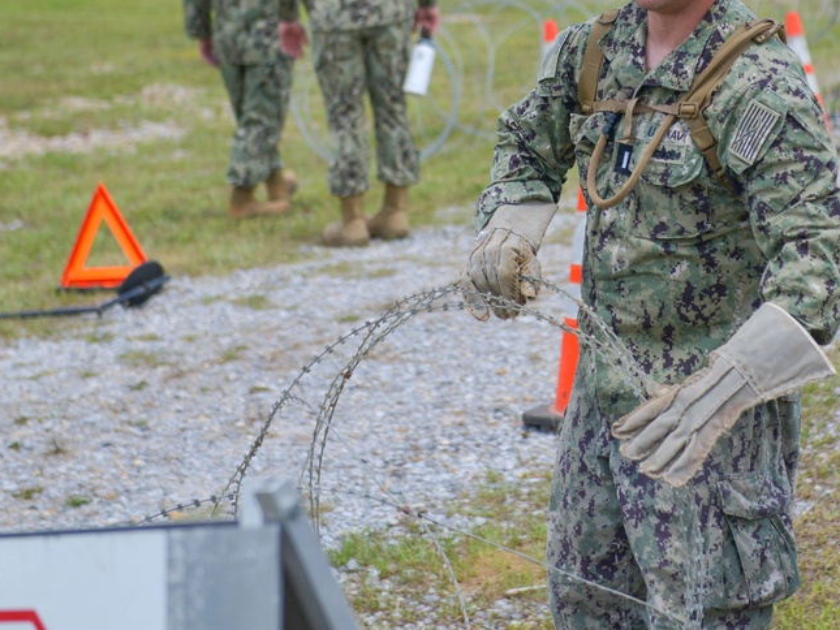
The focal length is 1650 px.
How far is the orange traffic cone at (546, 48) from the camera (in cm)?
863.3
